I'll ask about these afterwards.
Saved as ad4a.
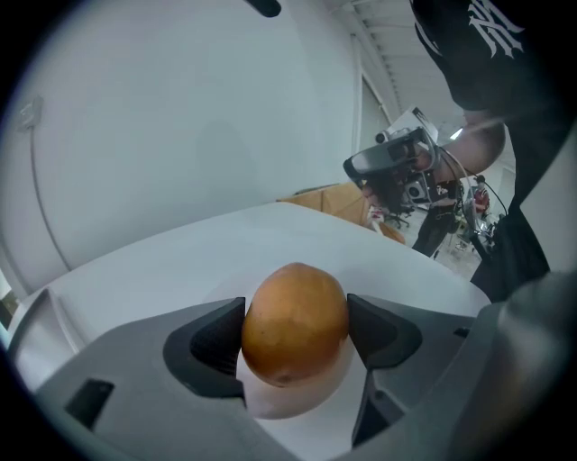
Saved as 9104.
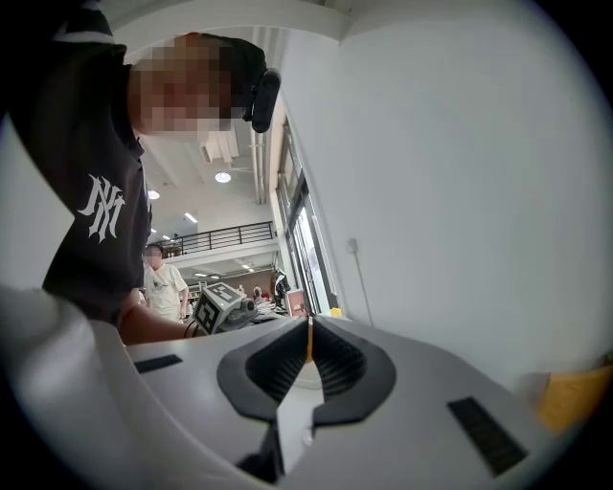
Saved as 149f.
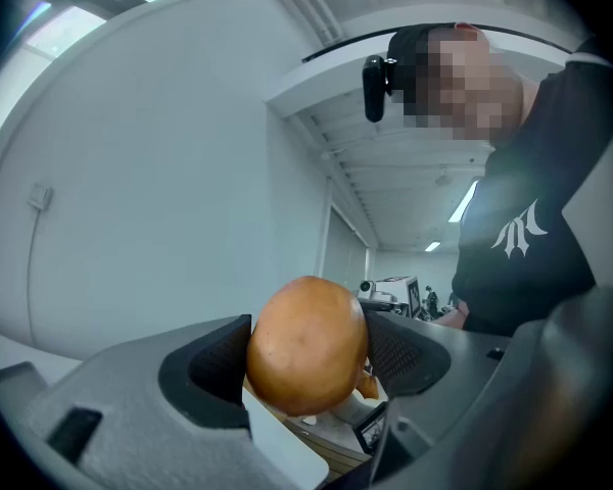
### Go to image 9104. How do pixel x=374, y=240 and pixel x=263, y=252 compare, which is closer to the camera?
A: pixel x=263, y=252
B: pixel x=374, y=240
B

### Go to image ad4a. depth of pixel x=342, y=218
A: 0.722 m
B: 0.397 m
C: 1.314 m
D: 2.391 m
C

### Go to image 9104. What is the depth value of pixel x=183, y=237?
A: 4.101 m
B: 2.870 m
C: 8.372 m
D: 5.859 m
D

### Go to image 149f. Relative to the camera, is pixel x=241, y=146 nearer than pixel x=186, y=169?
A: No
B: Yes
A

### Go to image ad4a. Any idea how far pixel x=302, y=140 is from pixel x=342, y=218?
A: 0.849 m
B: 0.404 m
A

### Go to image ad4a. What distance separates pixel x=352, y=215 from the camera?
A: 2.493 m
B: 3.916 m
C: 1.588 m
C

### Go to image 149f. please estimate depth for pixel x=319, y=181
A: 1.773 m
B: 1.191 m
A

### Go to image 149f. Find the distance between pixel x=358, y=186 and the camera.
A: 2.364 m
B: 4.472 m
A

